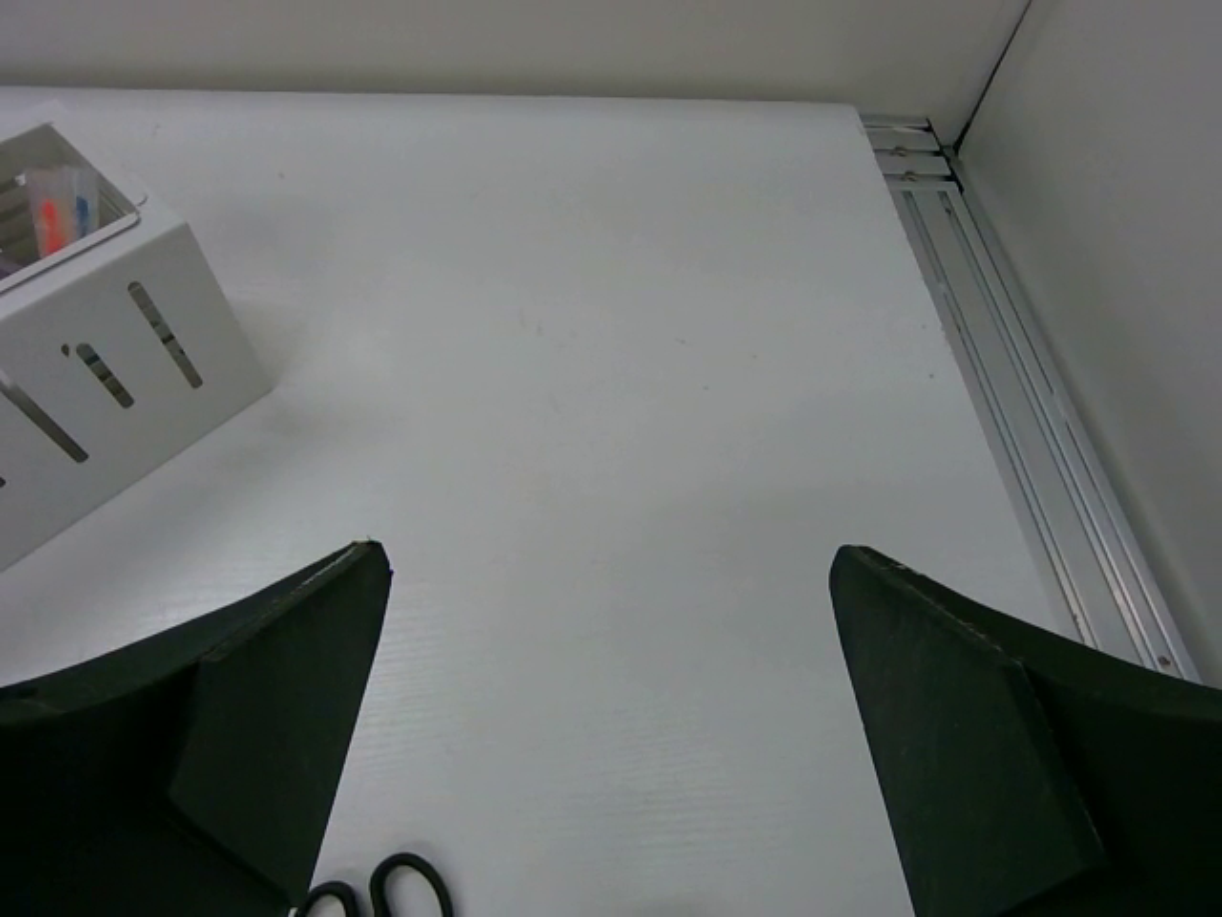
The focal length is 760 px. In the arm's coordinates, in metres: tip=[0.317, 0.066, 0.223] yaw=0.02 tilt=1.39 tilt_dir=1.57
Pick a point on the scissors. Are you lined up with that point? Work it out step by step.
Scissors: pixel (401, 860)
Spot straight below the gripper: (567, 749)
Offset right in the image ~ -0.068 m
Offset up in the image ~ -0.047 m
Image right, in the arm's axes = (cos(yaw), sin(yaw)) = (cos(0.02), sin(0.02)) = (1.000, 0.020)
Image up, in the arm's axes = (-sin(yaw), cos(yaw)) = (-0.020, 1.000)
Move = offset right * image right + offset up * image up = -0.068 * (1.000, 0.020) + (-0.047) * (-0.020, 1.000) = (-0.067, -0.048) m
Goal = tip + move = (0.317, 0.066) + (-0.067, -0.048) = (0.250, 0.018) m
Distance to move = sqrt((-0.067)**2 + (-0.048)**2) = 0.082 m
Lined up (within 0.02 m)? 0.082 >= 0.02, so no
